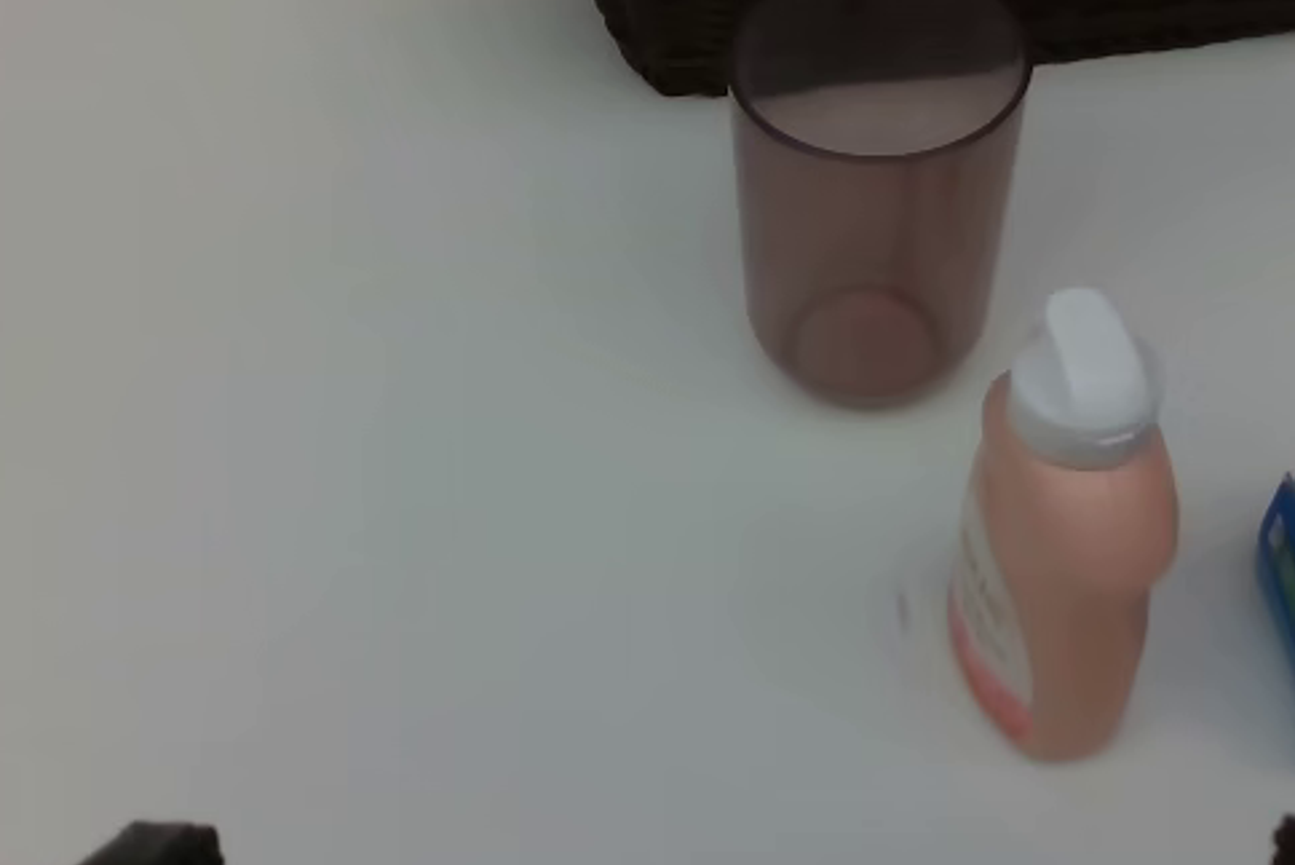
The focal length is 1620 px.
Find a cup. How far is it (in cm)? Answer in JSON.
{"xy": [881, 172], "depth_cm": 36.3}
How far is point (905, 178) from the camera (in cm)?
36.5
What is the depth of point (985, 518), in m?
0.339
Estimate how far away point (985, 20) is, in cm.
37.9
